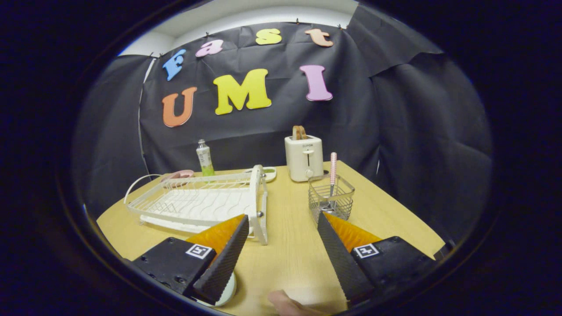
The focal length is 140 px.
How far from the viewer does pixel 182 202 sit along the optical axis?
35.6 cm

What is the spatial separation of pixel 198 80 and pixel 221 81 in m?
0.196

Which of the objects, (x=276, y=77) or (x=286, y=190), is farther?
(x=276, y=77)

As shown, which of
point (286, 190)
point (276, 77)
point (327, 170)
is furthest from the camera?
point (276, 77)

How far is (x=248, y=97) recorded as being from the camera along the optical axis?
0.711 m

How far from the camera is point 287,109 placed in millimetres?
740

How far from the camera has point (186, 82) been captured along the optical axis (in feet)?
2.060

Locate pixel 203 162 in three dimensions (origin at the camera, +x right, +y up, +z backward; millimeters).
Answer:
(-352, -2, -535)

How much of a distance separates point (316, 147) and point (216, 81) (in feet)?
2.515

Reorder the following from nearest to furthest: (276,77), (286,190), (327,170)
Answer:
(286,190) < (327,170) < (276,77)

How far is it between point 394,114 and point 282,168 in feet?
2.456

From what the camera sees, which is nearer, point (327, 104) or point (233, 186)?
point (233, 186)

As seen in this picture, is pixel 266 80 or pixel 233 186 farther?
pixel 266 80

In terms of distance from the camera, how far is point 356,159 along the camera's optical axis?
2.728ft

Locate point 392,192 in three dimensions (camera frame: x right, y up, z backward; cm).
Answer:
(67.3, -21.8, -67.6)

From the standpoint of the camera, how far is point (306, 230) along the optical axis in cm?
25.8

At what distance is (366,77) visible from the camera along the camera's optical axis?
67.7 centimetres

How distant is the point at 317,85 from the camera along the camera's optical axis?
703 millimetres

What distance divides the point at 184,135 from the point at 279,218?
842mm

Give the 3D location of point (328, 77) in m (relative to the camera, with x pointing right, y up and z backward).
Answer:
(0.265, 0.597, -0.687)

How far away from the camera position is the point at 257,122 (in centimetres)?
75.2

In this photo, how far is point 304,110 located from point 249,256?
0.782m

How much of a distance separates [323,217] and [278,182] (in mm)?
408
